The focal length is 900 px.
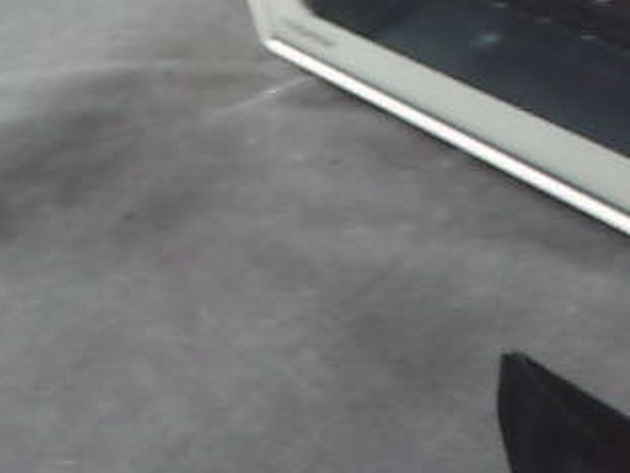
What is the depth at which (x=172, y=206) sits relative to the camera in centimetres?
50.4

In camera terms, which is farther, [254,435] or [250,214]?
[250,214]

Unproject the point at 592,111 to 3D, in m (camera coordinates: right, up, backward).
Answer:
(0.112, 0.051, -0.383)

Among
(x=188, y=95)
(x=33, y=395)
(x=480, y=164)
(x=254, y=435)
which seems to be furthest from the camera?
(x=188, y=95)

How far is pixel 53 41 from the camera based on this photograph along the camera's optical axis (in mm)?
626

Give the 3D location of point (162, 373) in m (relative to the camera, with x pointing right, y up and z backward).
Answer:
(-0.074, -0.066, -0.439)

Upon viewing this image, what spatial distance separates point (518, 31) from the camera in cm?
38.1

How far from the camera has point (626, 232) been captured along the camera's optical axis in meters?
0.418

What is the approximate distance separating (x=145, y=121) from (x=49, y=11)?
16.7 cm

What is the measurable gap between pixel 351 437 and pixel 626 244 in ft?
0.511

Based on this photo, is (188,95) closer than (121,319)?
No

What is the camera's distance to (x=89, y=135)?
554mm

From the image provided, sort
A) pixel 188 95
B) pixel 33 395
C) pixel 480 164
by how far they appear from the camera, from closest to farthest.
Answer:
pixel 33 395 → pixel 480 164 → pixel 188 95

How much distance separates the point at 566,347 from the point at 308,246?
0.132 meters

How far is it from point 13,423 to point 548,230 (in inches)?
10.78

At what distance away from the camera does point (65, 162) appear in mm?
544

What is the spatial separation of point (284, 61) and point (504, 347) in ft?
0.779

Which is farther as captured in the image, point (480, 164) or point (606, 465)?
point (480, 164)

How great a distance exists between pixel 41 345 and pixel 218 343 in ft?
0.313

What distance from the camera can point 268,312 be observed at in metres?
0.450

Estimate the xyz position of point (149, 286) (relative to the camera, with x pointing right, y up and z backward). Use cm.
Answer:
(-8.6, -2.7, -47.2)

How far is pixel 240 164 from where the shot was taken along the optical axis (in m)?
0.515

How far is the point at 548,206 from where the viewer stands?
0.459 meters
